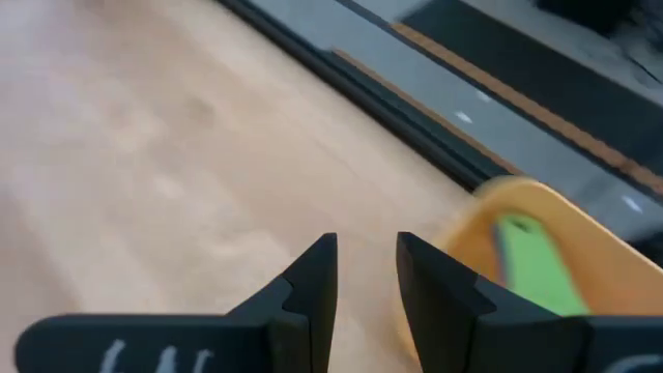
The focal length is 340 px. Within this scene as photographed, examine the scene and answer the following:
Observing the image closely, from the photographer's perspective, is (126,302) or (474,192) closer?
(126,302)

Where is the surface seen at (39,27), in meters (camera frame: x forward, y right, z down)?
(0.397, -0.350, -0.193)

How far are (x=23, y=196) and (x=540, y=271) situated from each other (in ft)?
1.351

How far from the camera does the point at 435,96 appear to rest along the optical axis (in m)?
1.497

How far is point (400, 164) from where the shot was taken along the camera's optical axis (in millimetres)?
324

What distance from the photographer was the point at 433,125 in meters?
0.332

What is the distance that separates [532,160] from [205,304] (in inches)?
56.62

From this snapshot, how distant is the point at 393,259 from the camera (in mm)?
278

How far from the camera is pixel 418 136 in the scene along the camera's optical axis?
32.0cm

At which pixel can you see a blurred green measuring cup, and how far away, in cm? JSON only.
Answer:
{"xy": [539, 270], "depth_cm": 20.7}

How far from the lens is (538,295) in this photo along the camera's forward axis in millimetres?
197

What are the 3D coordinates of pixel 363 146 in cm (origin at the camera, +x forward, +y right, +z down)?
(33.2, 2.9, -4.2)

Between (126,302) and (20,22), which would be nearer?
(126,302)

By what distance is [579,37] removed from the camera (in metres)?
1.732

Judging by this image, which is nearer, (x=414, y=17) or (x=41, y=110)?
(x=41, y=110)

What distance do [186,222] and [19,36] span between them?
0.332m

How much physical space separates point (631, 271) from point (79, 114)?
48.1cm

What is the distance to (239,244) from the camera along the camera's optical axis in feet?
0.915
